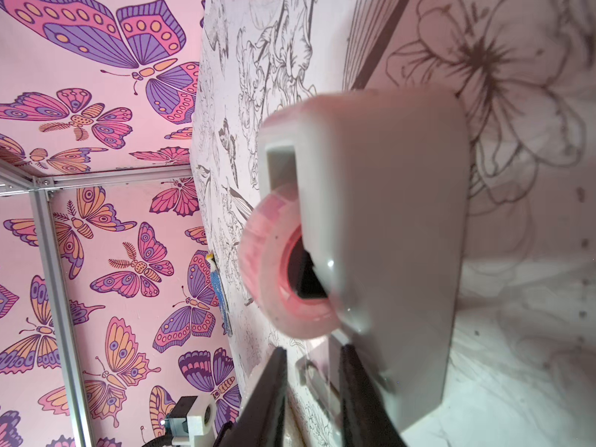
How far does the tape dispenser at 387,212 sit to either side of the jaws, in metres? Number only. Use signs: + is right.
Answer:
0.018
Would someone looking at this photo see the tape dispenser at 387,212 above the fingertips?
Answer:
yes
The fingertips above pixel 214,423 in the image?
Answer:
yes
